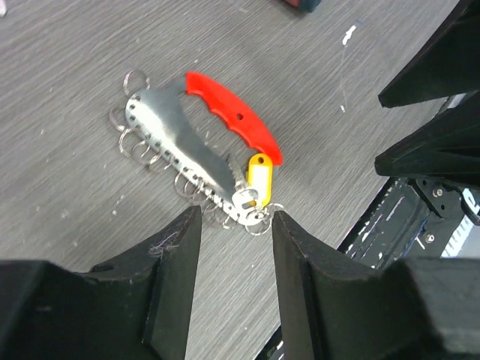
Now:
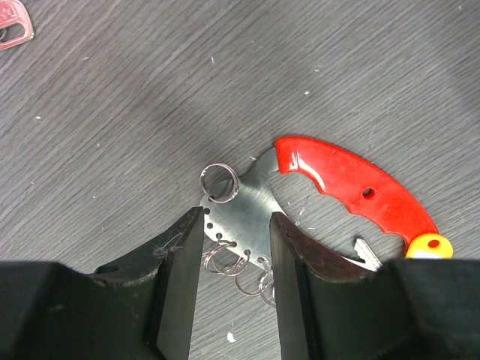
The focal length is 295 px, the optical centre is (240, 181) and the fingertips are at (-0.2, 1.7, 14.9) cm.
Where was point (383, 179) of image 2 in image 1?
[248, 111]
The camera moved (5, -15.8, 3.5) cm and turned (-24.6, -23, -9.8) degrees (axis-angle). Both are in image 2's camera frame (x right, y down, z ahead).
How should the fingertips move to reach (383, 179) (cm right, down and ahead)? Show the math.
In image 1: (248, 111)
Lens distortion: small
Without the rotation = (248, 111) rotated by (24.6, 23, 9.8) degrees = (427, -55)
Shift in y = -55 - 179 = -234 px
Pixels from centre = -55 - 181 = -236 px
Depth = (focal length · move down - pixels from centre · move ahead) / shift = (295 · (-15.8) - (-236) · 3.5) / (-234) = (-4661 - (-826)) / (-234) = -3835 / (-234) = 16.4 cm
Right of the camera = (x - centre x) · depth / focal length = (383 - 240) · 16.4 / 295 = 7.9 cm
Down from the camera = (y - centre y) · depth / focal length = (179 - 181) · 16.4 / 295 = -0.1 cm
Offset = (right, down, depth) - fingertips = (7.9, -0.1, 16.4) - (-0.2, 1.7, 14.9) = (8.1, -1.8, 1.5) cm
If I closed now, would that point be between the fingertips? no
